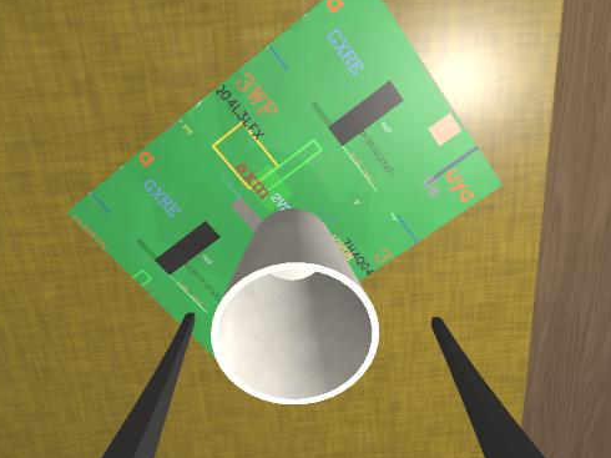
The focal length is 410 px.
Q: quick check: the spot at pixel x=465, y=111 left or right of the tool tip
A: right
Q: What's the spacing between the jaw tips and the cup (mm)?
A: about 74 mm
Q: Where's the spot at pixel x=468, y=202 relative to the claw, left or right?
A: right
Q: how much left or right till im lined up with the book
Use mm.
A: 8 mm to the left
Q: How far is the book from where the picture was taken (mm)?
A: about 240 mm
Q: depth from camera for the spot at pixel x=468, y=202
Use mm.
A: about 252 mm
